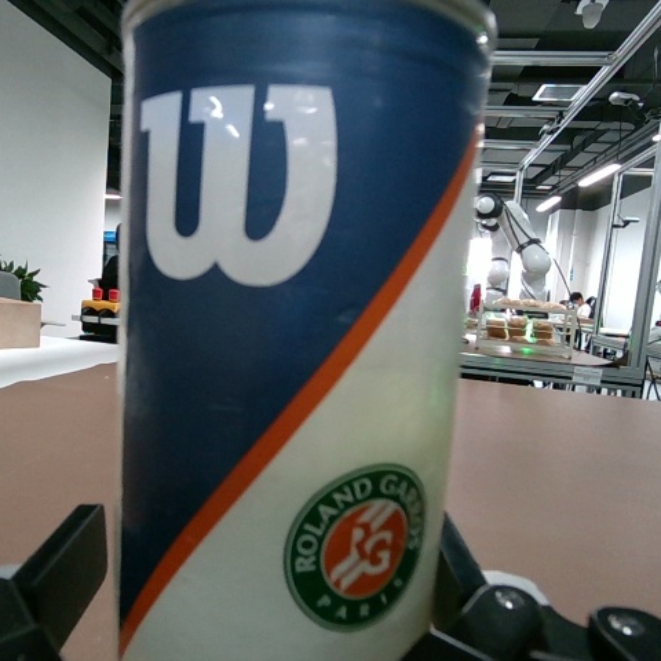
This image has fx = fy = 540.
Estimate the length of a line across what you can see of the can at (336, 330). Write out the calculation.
Physical size ≈ 6.0 cm
Opposite edges: (119, 328), (460, 332)
Size in the image = sqrt((460 - 119)^2 + (332 - 328)^2) = 341 px
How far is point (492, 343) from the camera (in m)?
1.912
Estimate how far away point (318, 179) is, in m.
0.078
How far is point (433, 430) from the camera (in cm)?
9.3
